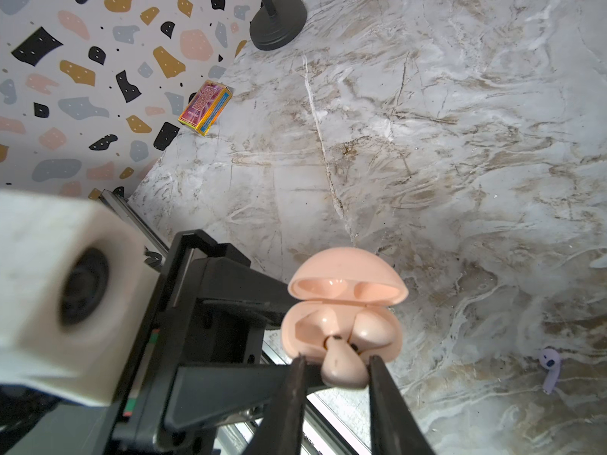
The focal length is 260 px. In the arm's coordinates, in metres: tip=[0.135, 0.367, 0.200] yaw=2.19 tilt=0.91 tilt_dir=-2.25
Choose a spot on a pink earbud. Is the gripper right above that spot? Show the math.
Pink earbud: at (343, 368)
Going straight down, the gripper lands at: (334, 370)
Gap right in the picture ≈ 0.006 m
Gap up in the picture ≈ 0.002 m
Picture right, in the arm's axes = (cos(yaw), sin(yaw)) = (cos(2.19), sin(2.19)) = (-0.580, 0.814)
Picture up, in the arm's axes = (-sin(yaw), cos(yaw)) = (-0.814, -0.580)
Move = gap right * picture right + gap up * picture up = 0.006 * (-0.580, 0.814) + 0.002 * (-0.814, -0.580) = (-0.005, 0.004) m
Target = tip + move = (0.135, 0.367) + (-0.005, 0.004) = (0.130, 0.371) m
Distance to move = sqrt((-0.005)^2 + 0.004^2) = 0.006 m
Lined up (within 0.02 m)? 0.006 < 0.02, so yes
